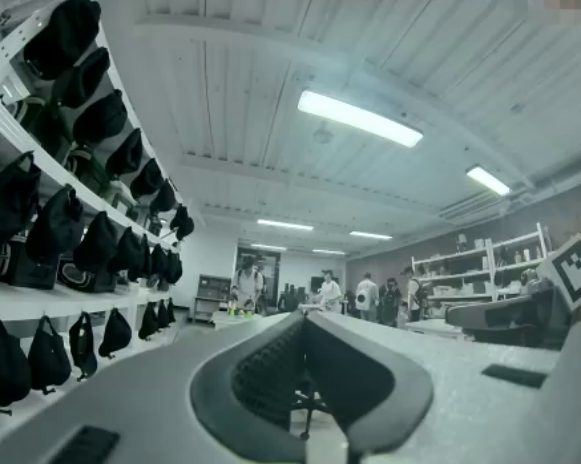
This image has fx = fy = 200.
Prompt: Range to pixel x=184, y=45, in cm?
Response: 113.4 centimeters.

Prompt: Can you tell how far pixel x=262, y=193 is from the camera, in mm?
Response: 3664 millimeters.

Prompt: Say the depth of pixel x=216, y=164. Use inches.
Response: 107.0 inches.

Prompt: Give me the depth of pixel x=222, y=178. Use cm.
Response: 322.8 centimeters.

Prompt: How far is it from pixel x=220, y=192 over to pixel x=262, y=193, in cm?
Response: 84.3 centimeters.

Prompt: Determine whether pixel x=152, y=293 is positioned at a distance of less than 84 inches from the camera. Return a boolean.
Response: True

